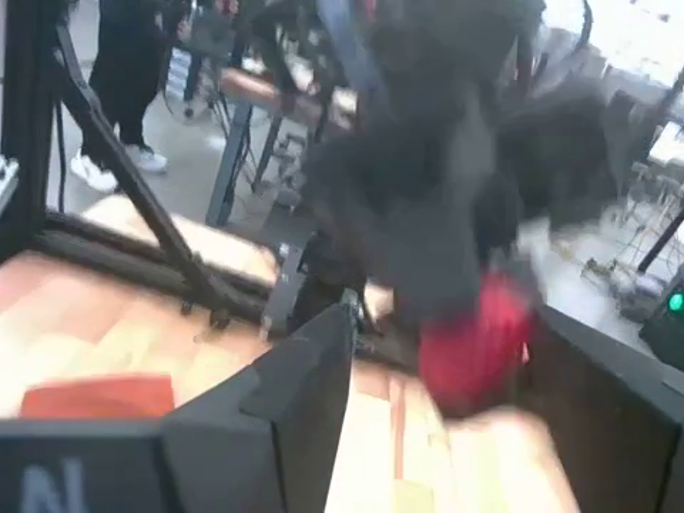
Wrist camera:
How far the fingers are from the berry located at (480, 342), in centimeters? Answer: 1.2
